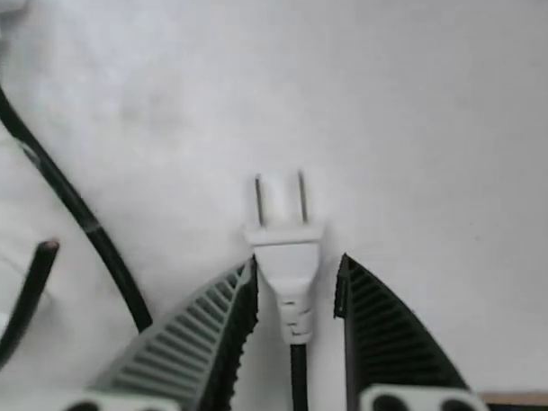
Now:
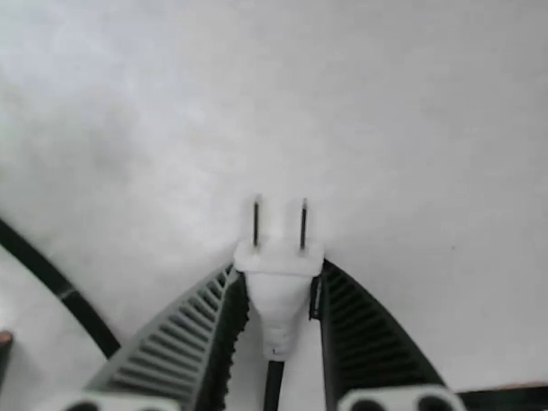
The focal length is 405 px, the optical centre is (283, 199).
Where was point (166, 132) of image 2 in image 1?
[197, 105]
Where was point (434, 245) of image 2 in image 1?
[451, 232]
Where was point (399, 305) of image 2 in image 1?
[415, 297]
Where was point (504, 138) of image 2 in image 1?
[523, 123]
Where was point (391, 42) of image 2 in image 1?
[410, 26]
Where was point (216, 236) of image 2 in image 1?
[235, 211]
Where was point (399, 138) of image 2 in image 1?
[416, 120]
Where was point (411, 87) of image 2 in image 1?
[429, 69]
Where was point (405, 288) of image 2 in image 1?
[421, 278]
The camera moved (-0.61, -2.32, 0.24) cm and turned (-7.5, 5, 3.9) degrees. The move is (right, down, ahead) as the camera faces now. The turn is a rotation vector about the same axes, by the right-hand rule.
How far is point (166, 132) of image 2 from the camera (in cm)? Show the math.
Match in image 1: (197, 105)
Lens distortion: small
With the camera's turn undone = (197, 105) rotated by (7.5, -5, -3.9) degrees = (146, 52)
Shift in y = 52 − 132 = -80 px
Pixels from centre = 52 − 199 = -147 px
Depth = (focal length × move down − pixels from centre × move ahead) ÷ shift = (405 × (-2.32) − (-147) × 0.24) ÷ (-80) = (-939.6 − (-35.28)) ÷ (-80) = -904.32 ÷ (-80) = 11.3 cm
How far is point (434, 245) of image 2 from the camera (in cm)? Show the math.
Match in image 1: (451, 232)
Lens distortion: small
With the camera's turn undone = (451, 232) rotated by (7.5, -5, -3.9) degrees = (411, 169)
Shift in y = 169 − 245 = -76 px
Pixels from centre = 169 − 199 = -30 px
Depth = (focal length × move down − pixels from centre × move ahead) ÷ shift = (405 × (-2.32) − (-30) × 0.24) ÷ (-76) = (-939.6 − (-7.2)) ÷ (-76) = -932.4 ÷ (-76) = 12.3 cm
